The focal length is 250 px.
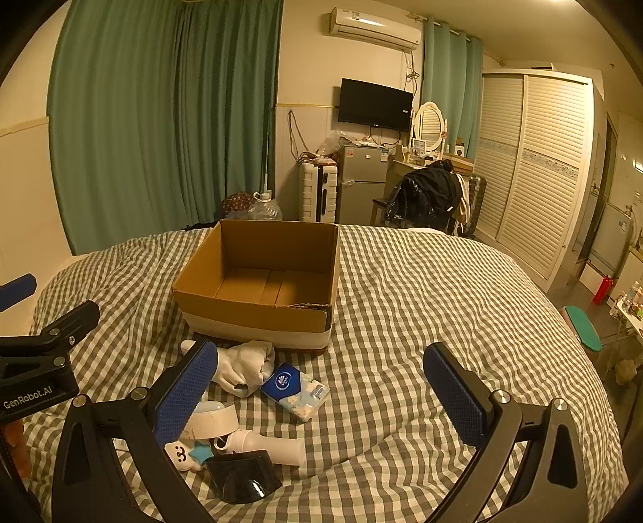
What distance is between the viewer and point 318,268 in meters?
0.47

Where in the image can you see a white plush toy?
[183, 455]

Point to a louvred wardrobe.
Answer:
(535,169)

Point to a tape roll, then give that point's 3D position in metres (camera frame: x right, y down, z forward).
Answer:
[213,423], at (-0.115, 0.163, 0.210)

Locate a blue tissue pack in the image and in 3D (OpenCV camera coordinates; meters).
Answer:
(295,388), at (-0.031, 0.145, 0.278)

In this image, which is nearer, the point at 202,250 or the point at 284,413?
the point at 284,413

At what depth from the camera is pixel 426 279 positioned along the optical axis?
0.52 m

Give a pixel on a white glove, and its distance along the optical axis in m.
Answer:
(245, 366), 0.275 m

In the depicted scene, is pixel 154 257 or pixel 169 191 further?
pixel 169 191

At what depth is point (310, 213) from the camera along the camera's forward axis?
1.99m

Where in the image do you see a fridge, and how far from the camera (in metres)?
[362, 185], 1.977 metres

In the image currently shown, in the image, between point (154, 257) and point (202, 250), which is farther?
point (154, 257)

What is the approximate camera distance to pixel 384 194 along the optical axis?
2.08m

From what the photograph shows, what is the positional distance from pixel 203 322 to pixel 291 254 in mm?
207

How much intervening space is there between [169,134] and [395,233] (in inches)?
81.68

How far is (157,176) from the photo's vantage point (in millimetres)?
1441

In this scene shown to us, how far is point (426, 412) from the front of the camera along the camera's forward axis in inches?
10.29

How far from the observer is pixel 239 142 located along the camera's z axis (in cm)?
201.3

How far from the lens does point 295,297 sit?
429mm

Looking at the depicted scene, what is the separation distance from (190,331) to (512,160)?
2878 mm

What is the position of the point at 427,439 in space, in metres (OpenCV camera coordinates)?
(0.126, 0.202, 0.225)

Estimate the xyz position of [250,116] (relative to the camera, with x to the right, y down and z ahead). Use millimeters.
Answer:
(-647, -1403, 1882)

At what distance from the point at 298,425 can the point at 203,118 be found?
7.827 feet
